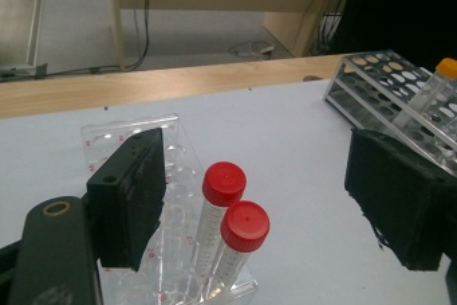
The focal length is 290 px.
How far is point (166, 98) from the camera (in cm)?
41.7
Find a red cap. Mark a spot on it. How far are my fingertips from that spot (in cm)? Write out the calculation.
Where the fingertips would meet: pixel (252, 149), depth ≈ 11.2 cm
Red cap: pixel (244, 226), depth ≈ 12.7 cm
Ahead = object depth - fingertip depth = 12.7 - 11.2 = 1.5 cm
Right of the fingertips ≈ -0.2 cm
Down from the fingertips ≈ 3.4 cm
Distance = √(ahead² + right² + down²) = √(1.5² + (-0.2)² + 3.4²) = 3.7 cm
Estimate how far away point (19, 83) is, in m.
0.388
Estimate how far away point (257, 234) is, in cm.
12.5
